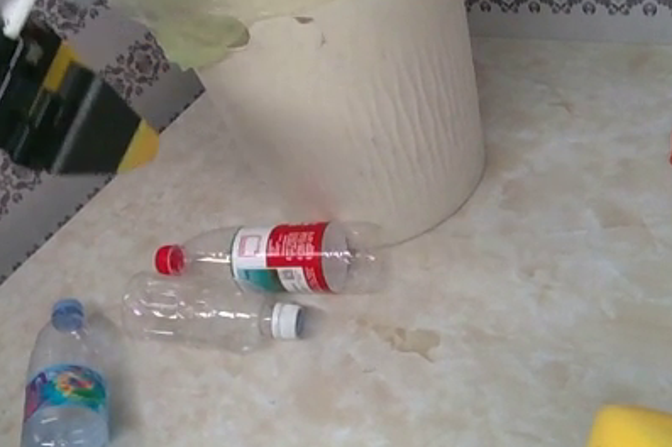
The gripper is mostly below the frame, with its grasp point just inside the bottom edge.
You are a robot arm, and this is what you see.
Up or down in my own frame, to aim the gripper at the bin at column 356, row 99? down
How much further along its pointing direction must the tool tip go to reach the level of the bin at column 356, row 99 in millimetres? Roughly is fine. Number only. 422
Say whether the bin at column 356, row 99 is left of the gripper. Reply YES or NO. NO
